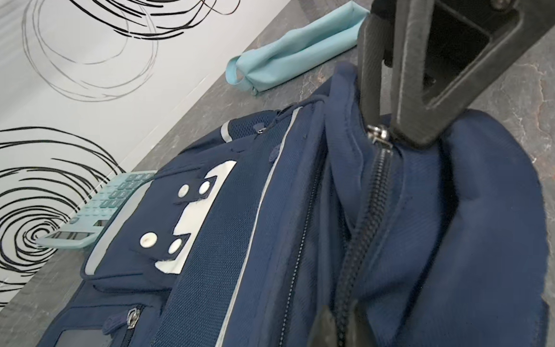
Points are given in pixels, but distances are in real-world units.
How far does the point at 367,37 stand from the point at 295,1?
72.6 cm

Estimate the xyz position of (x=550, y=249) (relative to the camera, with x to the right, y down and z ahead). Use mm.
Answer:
(201, 54, 208)

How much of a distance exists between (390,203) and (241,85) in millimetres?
488

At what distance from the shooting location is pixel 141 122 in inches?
27.10

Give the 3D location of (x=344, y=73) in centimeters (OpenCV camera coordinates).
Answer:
(3.7, -5.1, 16.5)

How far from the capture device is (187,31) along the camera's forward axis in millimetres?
713

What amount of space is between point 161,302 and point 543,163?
35.0 centimetres

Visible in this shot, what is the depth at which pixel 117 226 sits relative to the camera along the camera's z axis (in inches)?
16.43

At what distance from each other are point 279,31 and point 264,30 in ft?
0.210

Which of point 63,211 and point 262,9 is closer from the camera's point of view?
point 63,211

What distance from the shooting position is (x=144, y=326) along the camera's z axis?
30.8 centimetres

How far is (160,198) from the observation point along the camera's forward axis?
1.343ft

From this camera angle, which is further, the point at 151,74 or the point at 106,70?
the point at 151,74

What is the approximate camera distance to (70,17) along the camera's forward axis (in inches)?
23.27

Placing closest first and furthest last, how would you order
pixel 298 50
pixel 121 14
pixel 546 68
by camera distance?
pixel 546 68, pixel 298 50, pixel 121 14

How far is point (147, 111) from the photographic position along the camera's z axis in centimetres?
69.1

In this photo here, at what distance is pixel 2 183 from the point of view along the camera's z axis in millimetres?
585

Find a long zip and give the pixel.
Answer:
(363, 232)
